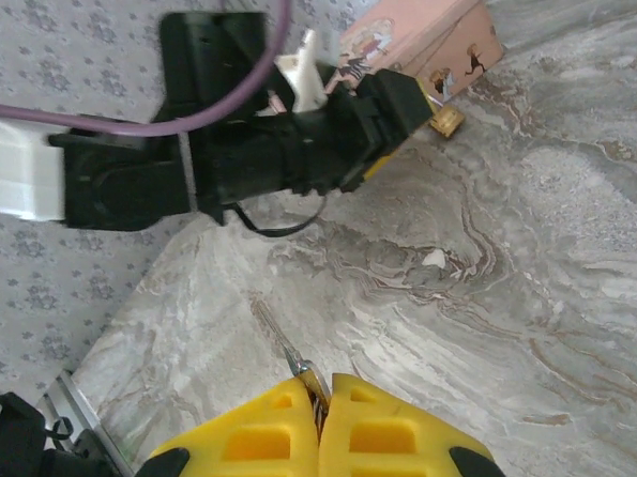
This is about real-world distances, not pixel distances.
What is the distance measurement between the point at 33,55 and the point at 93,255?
31.9 centimetres

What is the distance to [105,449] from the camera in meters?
0.466

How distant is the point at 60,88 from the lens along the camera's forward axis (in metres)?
0.652

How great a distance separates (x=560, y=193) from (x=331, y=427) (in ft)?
1.026

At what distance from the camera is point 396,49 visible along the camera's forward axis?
1.444 feet

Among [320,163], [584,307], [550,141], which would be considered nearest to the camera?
[584,307]

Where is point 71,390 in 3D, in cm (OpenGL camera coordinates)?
(-36.8, -22.7, -60.8)

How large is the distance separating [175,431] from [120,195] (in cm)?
27.6

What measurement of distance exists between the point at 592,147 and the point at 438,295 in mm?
166

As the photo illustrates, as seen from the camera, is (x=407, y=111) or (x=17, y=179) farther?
(x=407, y=111)

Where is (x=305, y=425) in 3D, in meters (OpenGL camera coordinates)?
(-0.002, -0.032, -0.070)

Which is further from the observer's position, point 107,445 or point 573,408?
point 107,445

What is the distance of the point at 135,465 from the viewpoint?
41.9 cm

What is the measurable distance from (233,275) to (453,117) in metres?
0.315

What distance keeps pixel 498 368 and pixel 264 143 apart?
21.2 centimetres

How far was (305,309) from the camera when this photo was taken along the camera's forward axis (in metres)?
0.409

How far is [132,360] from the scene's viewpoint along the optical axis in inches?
21.78

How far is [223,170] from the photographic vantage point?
27.0 centimetres

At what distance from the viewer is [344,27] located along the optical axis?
2.512 feet

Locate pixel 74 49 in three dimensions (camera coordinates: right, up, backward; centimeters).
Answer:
(-39.0, 30.2, -66.1)

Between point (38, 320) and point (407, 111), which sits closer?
point (407, 111)

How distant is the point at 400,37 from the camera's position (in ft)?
1.472

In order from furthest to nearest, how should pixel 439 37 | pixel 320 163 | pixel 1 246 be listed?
pixel 1 246
pixel 439 37
pixel 320 163
